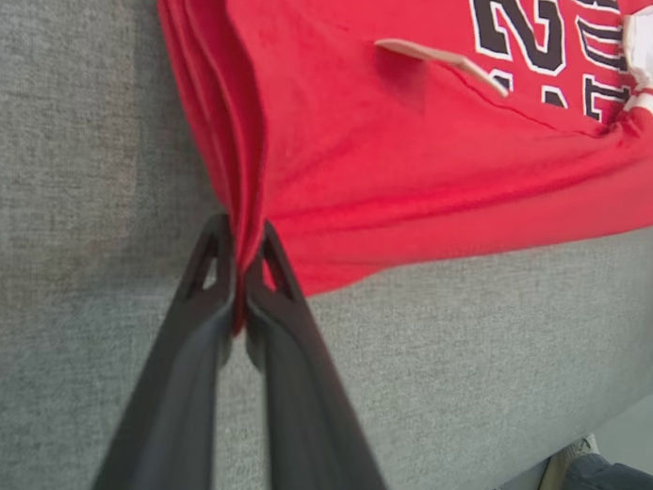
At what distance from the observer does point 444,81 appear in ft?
0.585

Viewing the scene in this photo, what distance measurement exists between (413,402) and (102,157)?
0.150 m

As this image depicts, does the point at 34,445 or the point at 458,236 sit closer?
the point at 34,445

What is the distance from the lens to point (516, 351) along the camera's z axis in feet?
0.796

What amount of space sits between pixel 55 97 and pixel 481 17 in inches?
6.67

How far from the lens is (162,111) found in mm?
114

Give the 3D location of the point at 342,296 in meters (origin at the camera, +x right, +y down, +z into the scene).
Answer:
(0.005, 0.017, 0.163)

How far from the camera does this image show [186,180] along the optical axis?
0.120 m

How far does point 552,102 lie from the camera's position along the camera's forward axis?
232 millimetres

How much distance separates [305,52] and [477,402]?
0.562 ft

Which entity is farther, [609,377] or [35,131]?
[609,377]

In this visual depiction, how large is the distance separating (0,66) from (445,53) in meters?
0.139

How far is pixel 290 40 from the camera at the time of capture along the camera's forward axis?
5.14 inches

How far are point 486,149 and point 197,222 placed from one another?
12.2cm

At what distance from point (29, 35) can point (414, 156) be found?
0.407 feet

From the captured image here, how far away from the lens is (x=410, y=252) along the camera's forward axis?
173mm

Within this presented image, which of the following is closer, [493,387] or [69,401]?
[69,401]

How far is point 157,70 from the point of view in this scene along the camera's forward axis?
112mm

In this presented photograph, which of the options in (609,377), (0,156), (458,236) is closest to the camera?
(0,156)

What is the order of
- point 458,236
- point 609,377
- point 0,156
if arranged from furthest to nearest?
1. point 609,377
2. point 458,236
3. point 0,156

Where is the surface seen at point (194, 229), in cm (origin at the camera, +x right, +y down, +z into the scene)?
(-3.6, -0.4, 12.3)

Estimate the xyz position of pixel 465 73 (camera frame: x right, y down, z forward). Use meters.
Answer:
(0.051, -0.065, 0.184)

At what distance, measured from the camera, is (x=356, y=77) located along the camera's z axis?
149mm
